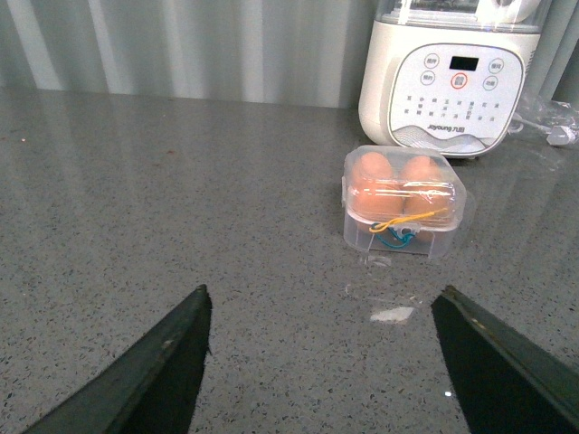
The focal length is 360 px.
Is point (506, 182) less than 60 cm from the camera?

yes

Give me the difference in range between point (225, 170) and point (530, 329), the first being farther. Tell me briefly.

by 20.2 cm

depth of point (201, 25)
Tell me briefly.

It's roughly 67.7 cm from the lens.

Give me the range from the camera to point (204, 215). Tell me briefly.

36.1 cm.

Point (564, 301) is how far from the camera? Tell me briefly.

The depth is 28.0 cm.

i need the depth for point (237, 294)
Tell me briefly.

26.8 cm.

